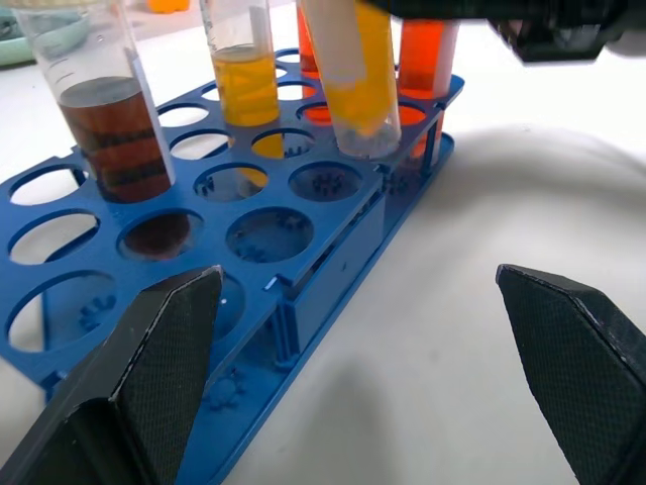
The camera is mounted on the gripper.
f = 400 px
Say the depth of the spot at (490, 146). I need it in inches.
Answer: Depth: 10.1 in.
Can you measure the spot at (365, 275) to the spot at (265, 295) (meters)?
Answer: Somewhere around 0.070 m.
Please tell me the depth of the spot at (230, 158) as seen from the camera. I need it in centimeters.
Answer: I'd say 17.0 cm.
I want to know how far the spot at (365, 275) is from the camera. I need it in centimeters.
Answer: 17.3 cm or so.
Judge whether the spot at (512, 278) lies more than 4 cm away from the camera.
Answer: Yep
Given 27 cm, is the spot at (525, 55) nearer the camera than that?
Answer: Yep
